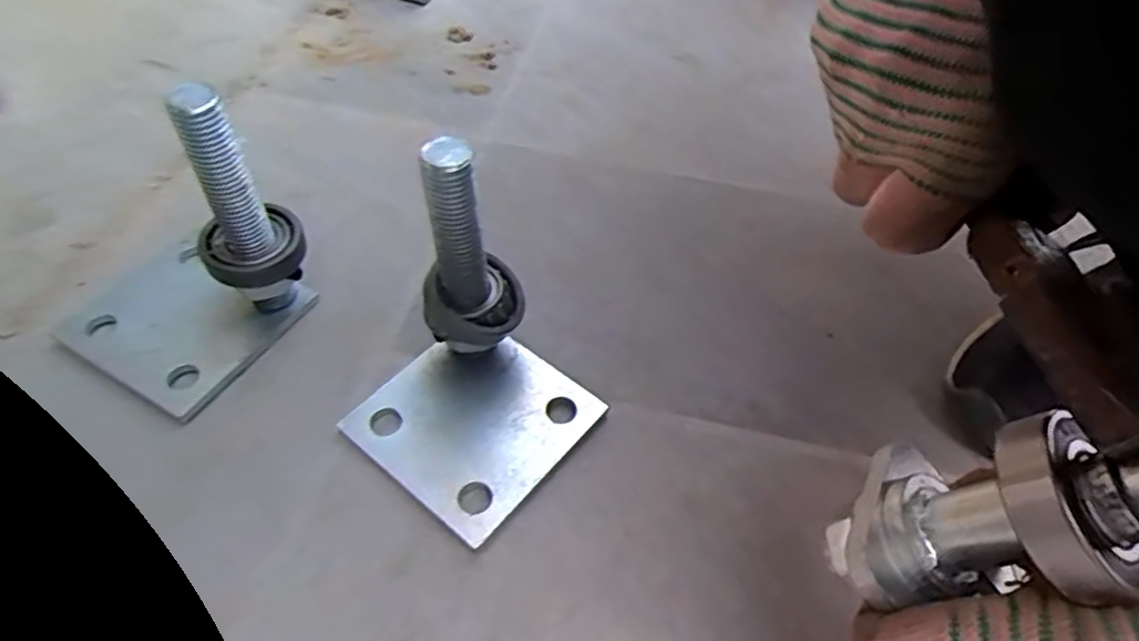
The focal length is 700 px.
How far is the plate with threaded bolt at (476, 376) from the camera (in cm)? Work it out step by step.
Edges: (442, 136), (478, 547)
Actual size ≈ 18.3 cm
Size in pixels = sqrt((478 - 442)^2 + (547 - 136)^2) = 413 px
Depth = focal length * actual size / size in pixels = 700 * 18.3 / 413 = 31.0 cm
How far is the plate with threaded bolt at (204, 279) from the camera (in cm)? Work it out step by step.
Edges: (215, 90), (86, 361)
Actual size ≈ 14.9 cm
Size in pixels = sqrt((215 - 86)^2 + (361 - 90)^2) = 300 px
Depth = focal length * actual size / size in pixels = 700 * 14.9 / 300 = 34.8 cm
